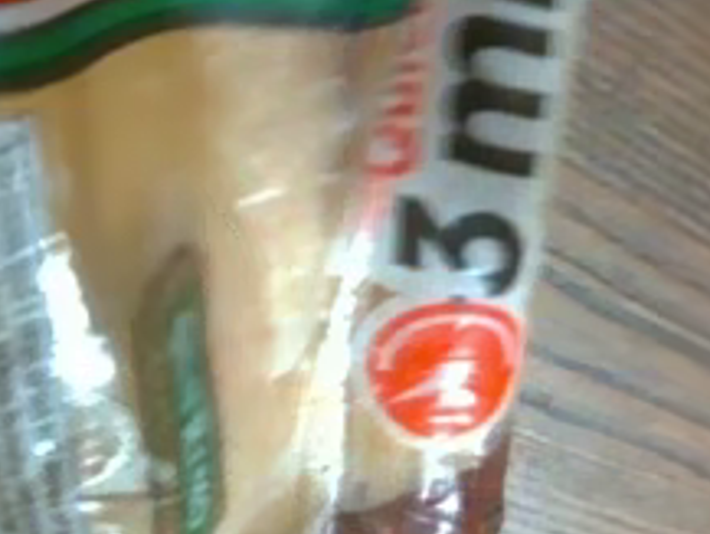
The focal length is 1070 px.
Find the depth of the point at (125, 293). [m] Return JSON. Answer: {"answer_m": 0.085}
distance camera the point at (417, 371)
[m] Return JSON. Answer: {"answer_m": 0.107}
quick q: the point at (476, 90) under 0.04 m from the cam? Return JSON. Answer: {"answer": false}
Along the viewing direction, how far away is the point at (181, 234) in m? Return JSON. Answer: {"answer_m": 0.084}
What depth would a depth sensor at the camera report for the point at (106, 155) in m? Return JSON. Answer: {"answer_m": 0.080}
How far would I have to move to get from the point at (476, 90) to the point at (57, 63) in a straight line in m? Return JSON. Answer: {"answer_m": 0.037}
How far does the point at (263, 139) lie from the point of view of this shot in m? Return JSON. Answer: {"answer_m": 0.084}
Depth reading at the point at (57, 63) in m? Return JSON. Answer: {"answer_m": 0.077}
